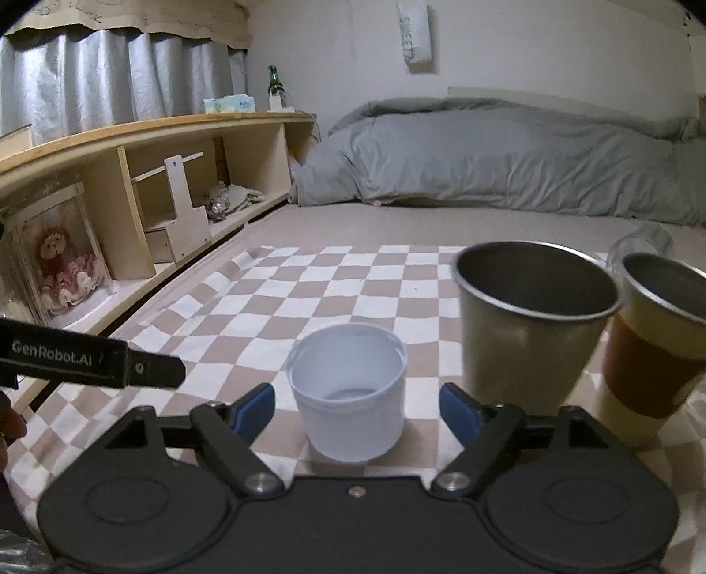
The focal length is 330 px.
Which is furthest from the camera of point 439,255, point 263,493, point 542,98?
point 542,98

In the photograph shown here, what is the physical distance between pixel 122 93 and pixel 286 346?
0.937m

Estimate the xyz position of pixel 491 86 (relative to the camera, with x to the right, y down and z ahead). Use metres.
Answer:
(0.539, -0.900, 1.051)

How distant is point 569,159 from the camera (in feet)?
2.783

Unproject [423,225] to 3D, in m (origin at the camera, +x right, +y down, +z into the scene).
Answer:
(0.159, -0.201, 0.794)

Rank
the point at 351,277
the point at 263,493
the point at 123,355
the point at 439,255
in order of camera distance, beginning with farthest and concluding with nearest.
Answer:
1. the point at 439,255
2. the point at 351,277
3. the point at 123,355
4. the point at 263,493

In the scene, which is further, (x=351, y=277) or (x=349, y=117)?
(x=349, y=117)

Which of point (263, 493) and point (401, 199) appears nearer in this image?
point (263, 493)

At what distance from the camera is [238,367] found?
0.255 metres

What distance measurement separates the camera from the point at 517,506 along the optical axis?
1.78 inches

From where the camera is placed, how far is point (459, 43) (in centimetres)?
97.7

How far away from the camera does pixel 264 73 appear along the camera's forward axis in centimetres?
116.6

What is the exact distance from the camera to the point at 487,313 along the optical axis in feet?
0.391

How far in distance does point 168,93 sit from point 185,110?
0.420ft

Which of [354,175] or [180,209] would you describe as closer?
[180,209]

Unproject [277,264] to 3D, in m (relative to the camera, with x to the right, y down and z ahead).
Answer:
(-0.111, -0.056, 0.433)

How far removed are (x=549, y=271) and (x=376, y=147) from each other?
911 millimetres

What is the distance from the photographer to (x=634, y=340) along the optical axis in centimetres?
12.2

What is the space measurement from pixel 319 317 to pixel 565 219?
853mm

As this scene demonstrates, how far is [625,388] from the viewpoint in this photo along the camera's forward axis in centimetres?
13.3

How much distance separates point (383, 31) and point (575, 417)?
4.884ft

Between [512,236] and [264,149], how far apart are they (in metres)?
0.854

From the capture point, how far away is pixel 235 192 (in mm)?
882
